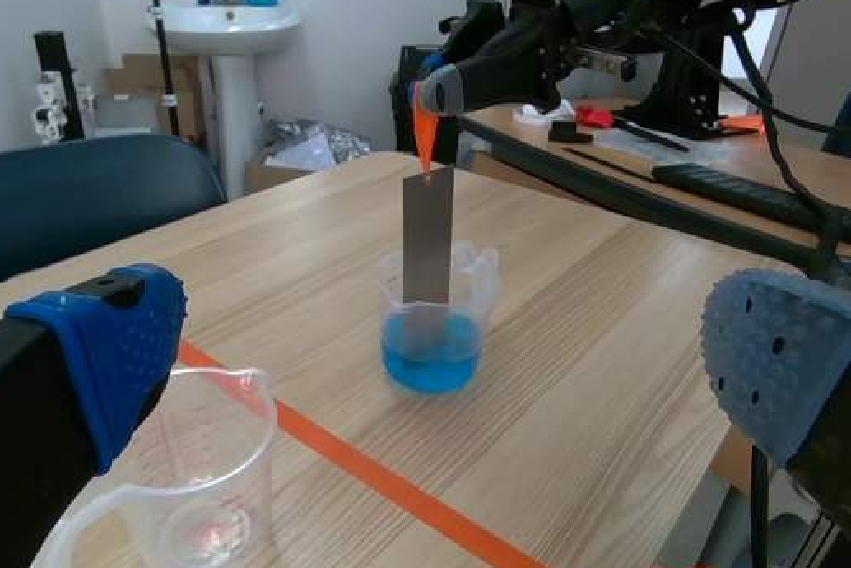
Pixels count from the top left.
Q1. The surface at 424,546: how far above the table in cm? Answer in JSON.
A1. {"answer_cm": 0.0}

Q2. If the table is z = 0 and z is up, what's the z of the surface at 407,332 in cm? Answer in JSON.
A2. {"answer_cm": 5.8}

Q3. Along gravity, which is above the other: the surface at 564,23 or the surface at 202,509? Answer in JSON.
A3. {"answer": "surface at 564,23"}

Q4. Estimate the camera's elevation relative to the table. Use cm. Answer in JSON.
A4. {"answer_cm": 31.1}

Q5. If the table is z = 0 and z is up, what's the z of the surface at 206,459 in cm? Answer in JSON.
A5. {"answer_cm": 3.1}

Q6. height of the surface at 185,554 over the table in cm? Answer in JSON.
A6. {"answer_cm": 3.2}

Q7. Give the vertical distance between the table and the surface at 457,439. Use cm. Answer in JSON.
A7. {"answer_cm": 0.0}

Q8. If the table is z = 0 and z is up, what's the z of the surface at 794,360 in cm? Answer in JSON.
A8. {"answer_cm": 26.4}

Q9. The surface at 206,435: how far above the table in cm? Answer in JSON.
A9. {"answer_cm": 4.8}

